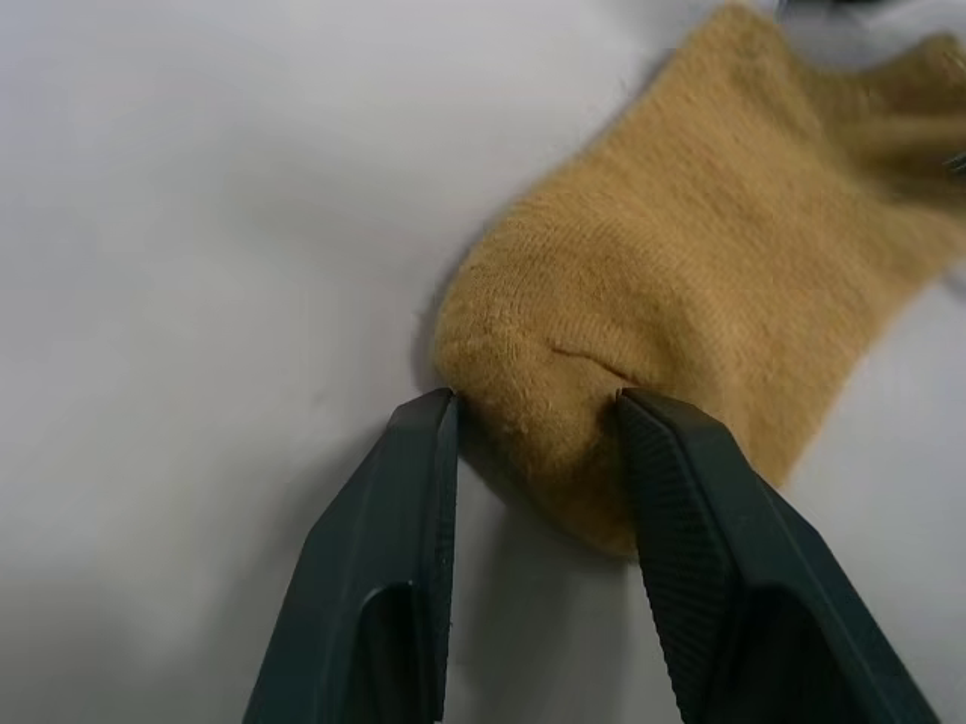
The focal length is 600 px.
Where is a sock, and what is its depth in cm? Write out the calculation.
Location: (716, 260)
Edges: (609, 130), (845, 376)
Size in the image = √((845 - 609)² + (376 - 130)²) = 341 px
Real size ≈ 7.3 cm
Distance from the camera = focal length · real size / size in the image = 600 · 7.3 / 341 = 12.8 cm
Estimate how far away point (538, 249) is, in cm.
11.1
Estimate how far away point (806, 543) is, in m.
0.06
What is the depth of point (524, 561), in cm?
9.3
